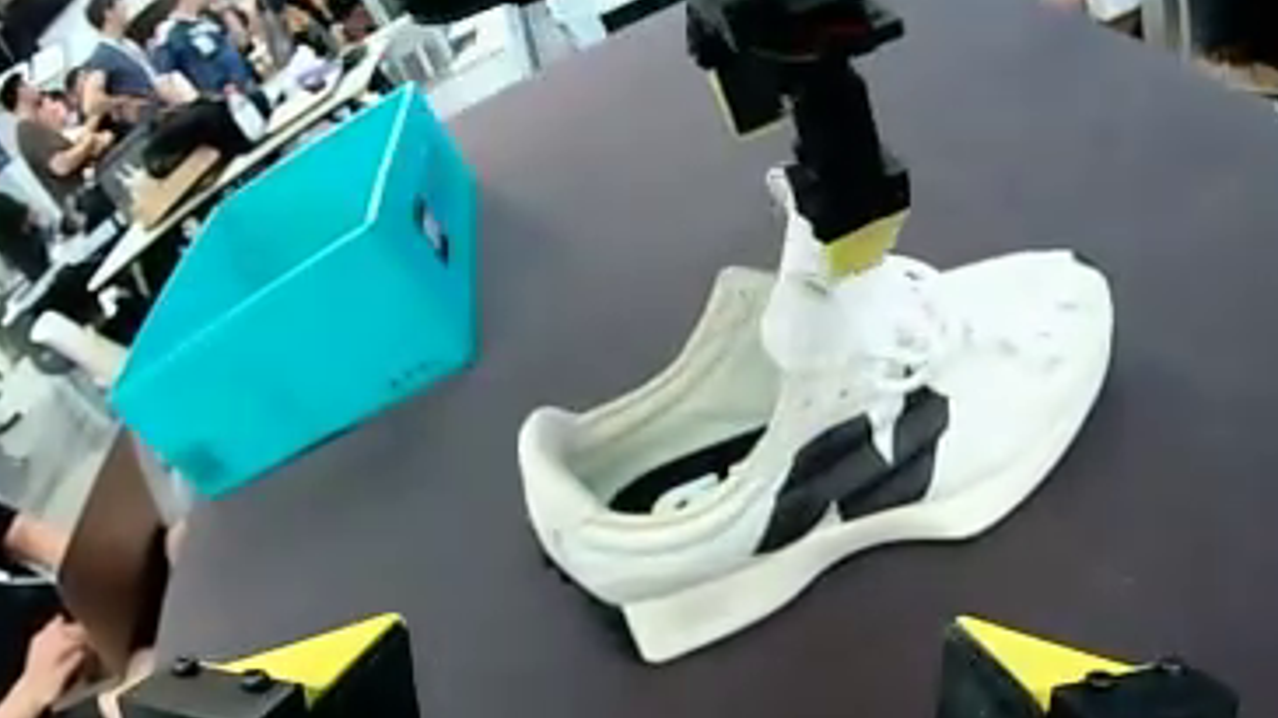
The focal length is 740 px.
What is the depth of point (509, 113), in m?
0.952
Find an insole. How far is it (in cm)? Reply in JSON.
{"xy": [642, 492], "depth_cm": 34.1}
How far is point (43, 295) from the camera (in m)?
2.116
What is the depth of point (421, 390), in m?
0.553
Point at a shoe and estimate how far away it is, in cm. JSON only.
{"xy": [831, 422], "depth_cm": 27.3}
